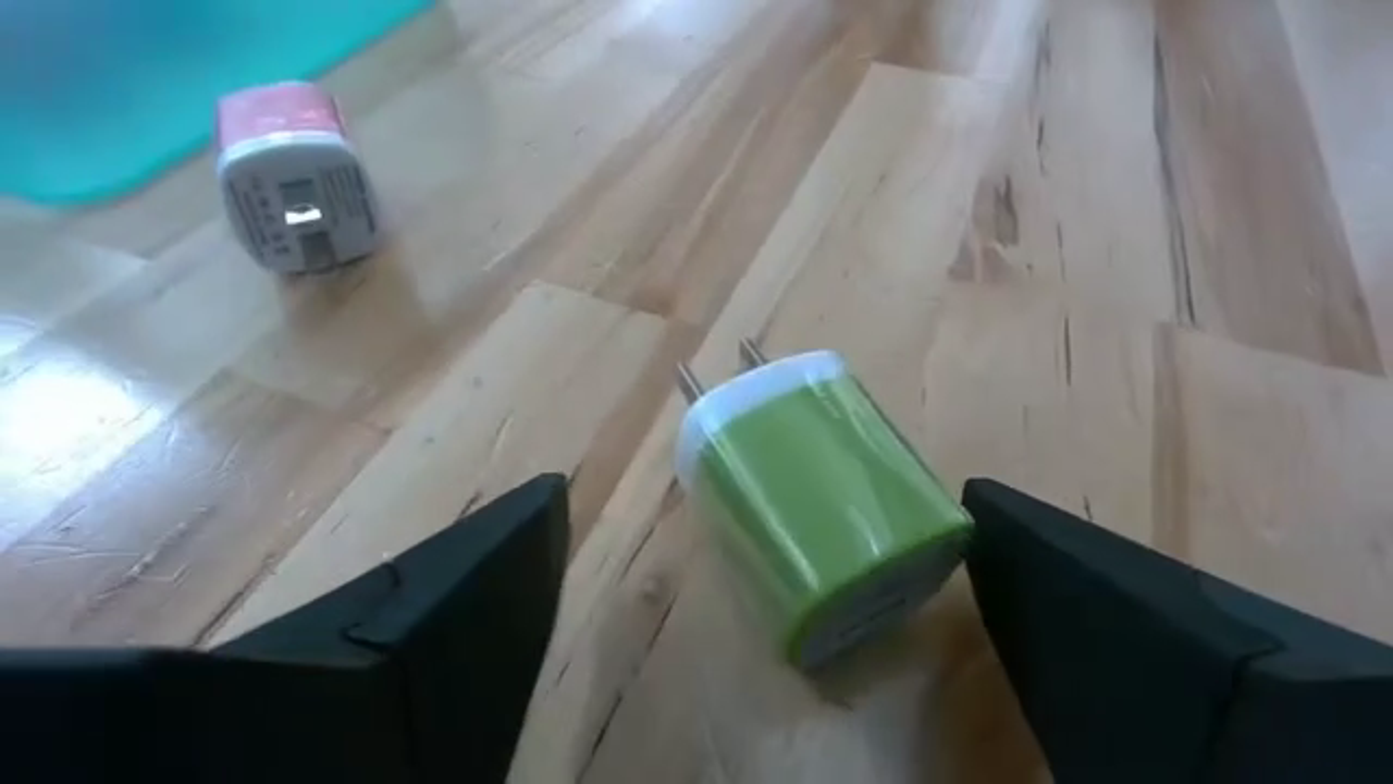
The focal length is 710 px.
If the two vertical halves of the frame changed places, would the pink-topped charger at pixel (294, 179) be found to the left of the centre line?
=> no
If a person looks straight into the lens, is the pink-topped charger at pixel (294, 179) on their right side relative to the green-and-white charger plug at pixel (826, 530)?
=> yes
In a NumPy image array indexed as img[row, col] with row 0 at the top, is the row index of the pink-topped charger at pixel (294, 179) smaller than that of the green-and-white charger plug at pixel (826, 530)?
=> yes
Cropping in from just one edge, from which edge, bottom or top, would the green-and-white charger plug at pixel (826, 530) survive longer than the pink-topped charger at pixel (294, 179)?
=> top
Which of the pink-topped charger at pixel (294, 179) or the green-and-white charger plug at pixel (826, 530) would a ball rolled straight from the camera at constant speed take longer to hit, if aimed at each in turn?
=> the pink-topped charger
